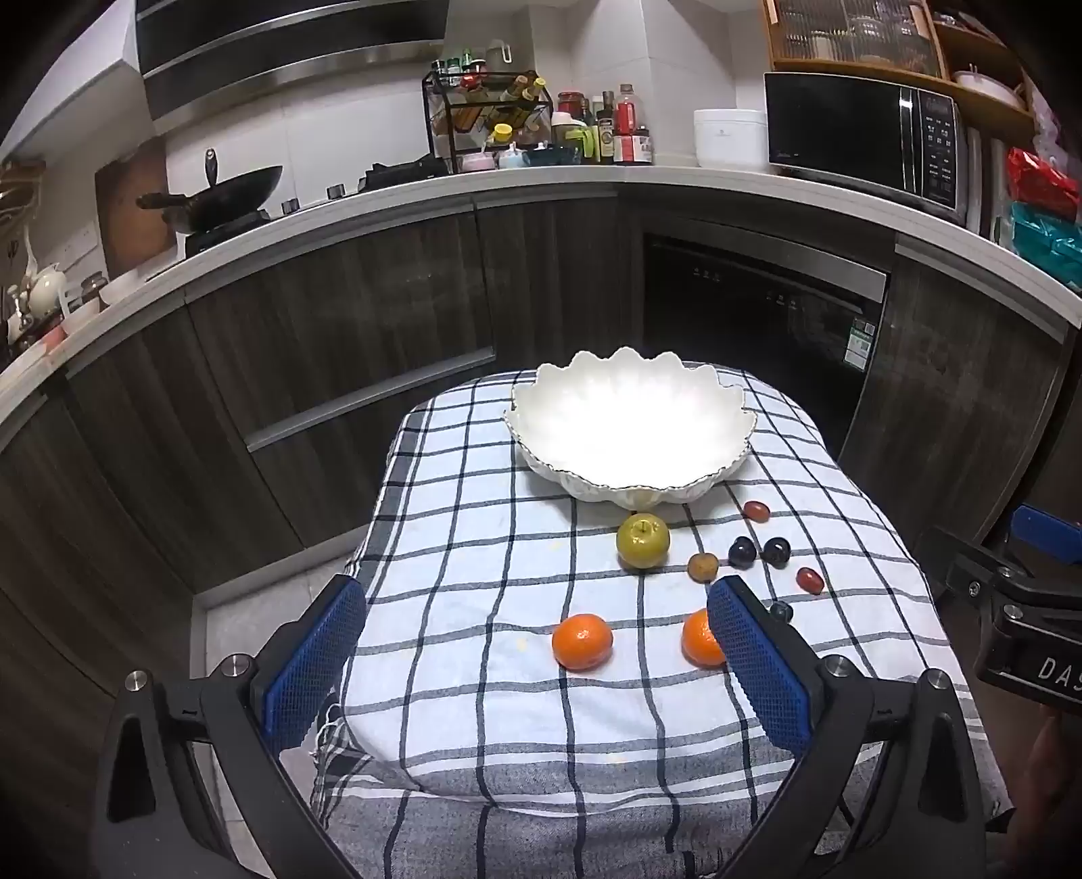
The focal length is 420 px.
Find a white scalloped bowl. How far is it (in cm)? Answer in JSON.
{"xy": [628, 425], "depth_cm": 52.6}
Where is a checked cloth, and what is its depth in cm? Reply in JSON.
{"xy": [473, 541], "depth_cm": 39.8}
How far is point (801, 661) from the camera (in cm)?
6.5
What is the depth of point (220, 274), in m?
0.52
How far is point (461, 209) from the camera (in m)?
0.69
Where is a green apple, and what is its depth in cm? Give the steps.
Position in the image: (643, 539)
Opposite edges: (643, 512), (643, 571)
Span in pixels = 571 − 512 = 59 px
True span ≈ 5.0 cm
Depth = focal length × true span / span in pixels = 420 × 5.0 / 59 = 35.6 cm
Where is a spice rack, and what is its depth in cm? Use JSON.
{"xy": [487, 114], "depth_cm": 90.2}
